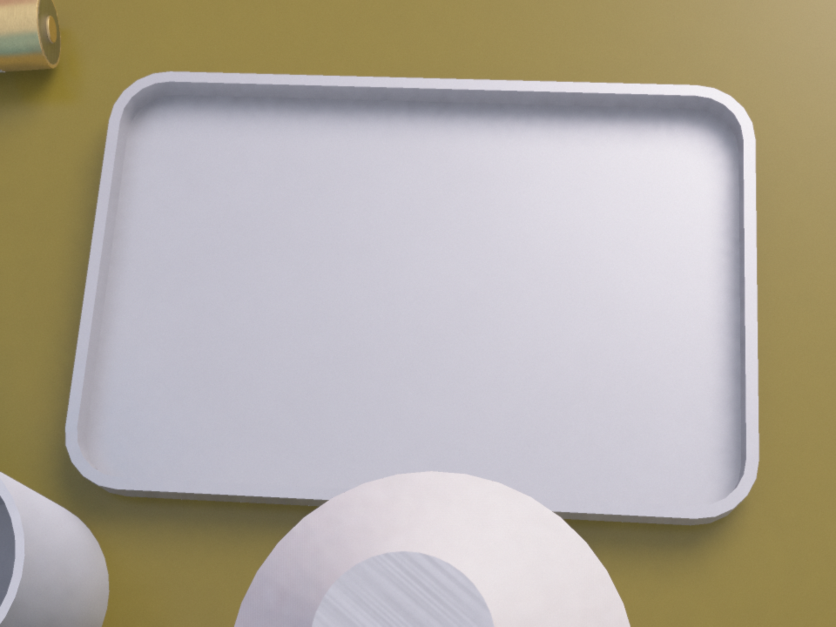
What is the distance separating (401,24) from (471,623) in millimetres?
423

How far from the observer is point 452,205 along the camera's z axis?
57.7 centimetres

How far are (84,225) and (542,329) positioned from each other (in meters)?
0.20

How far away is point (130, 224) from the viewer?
584 mm

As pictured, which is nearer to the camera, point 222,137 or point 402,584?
point 402,584

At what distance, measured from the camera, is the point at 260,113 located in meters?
0.60

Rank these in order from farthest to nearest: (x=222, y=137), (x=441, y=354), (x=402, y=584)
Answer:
(x=222, y=137)
(x=441, y=354)
(x=402, y=584)

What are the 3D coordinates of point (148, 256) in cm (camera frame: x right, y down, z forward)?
(-11.2, -2.4, 57.9)

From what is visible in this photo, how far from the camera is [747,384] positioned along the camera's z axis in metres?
0.53

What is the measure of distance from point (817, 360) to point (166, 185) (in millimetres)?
276

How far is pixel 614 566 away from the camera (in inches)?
20.88

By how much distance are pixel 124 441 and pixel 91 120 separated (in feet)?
0.47

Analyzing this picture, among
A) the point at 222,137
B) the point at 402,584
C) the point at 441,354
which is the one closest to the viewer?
the point at 402,584

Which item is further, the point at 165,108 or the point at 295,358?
the point at 165,108

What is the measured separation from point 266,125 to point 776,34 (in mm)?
221

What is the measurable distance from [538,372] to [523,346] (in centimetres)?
1.2

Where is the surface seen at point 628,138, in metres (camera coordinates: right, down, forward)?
(0.088, -0.073, 0.581)

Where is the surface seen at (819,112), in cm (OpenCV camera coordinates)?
(16.8, -8.4, 58.2)

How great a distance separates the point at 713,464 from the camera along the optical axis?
53.7 centimetres

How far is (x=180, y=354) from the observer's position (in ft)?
1.85

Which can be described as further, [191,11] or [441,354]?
[191,11]

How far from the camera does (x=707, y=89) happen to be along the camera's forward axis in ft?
1.88

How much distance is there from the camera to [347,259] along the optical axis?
572 millimetres
